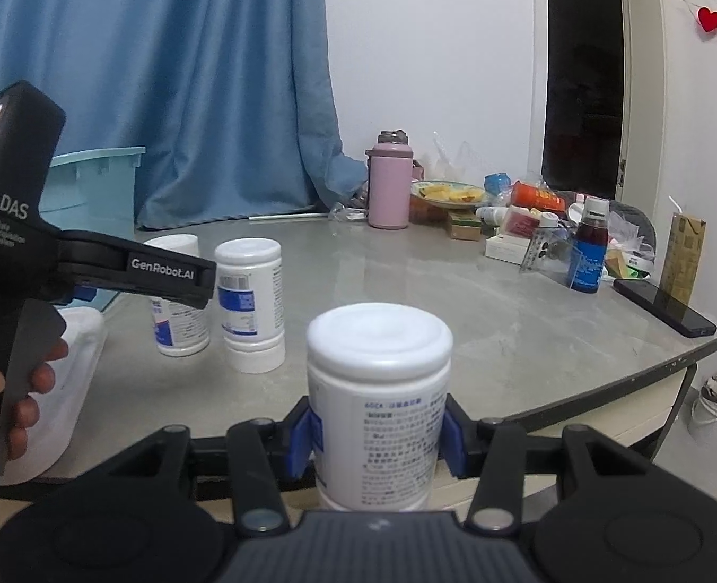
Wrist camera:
Which lies at the greater depth: the phone located at (663, 307) or the spot at (695, 473)? spot at (695, 473)
The spot at (75, 101) and the phone located at (663, 307): distance? Answer in cm. No need to be exact. Just the number. 120
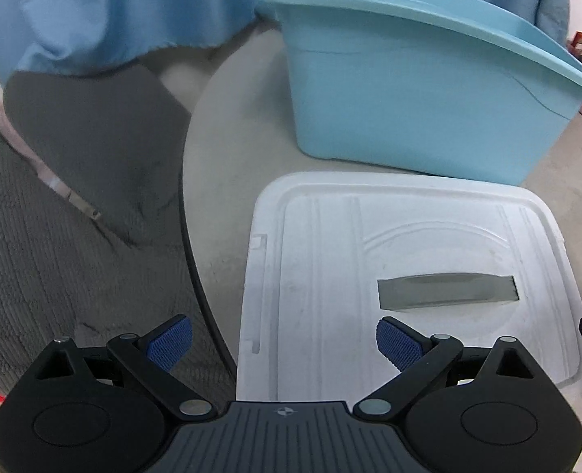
Which lies at the greater depth: the white lid located at (412, 274) or the blue curtain located at (107, 14)? blue curtain
The light blue plastic bin located at (424, 99) and the white lid located at (412, 274): distance? Answer in cm. No need to be exact. Just the number. 16
